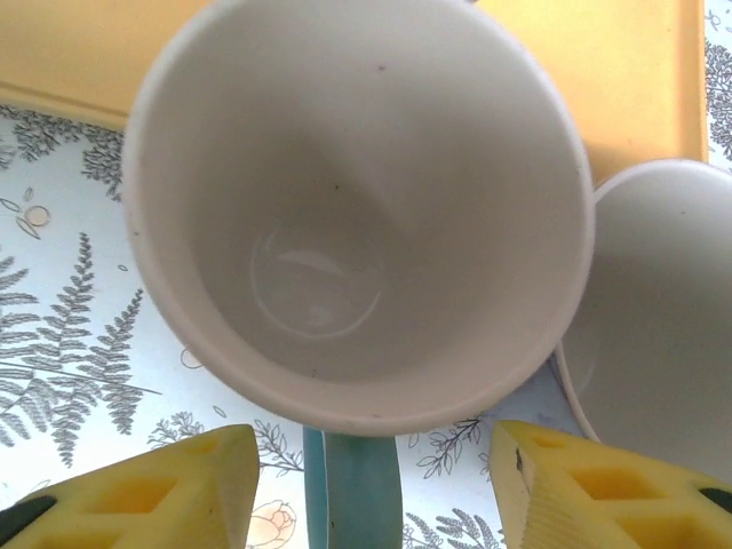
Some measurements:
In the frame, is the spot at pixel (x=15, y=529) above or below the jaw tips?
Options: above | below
below
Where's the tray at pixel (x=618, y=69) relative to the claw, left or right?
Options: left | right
right
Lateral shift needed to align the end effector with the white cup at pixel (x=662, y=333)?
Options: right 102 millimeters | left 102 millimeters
right 102 millimeters
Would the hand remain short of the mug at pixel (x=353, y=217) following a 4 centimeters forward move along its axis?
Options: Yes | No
Yes
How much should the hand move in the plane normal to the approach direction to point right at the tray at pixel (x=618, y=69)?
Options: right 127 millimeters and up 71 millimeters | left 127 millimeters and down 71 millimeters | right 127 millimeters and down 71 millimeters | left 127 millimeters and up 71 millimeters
right 127 millimeters and up 71 millimeters
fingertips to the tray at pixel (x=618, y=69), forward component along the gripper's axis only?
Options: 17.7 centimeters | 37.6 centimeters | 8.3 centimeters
17.7 centimeters
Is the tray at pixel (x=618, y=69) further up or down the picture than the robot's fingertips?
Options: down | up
up
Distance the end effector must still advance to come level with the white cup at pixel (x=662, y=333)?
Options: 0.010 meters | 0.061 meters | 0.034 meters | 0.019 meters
0.061 meters
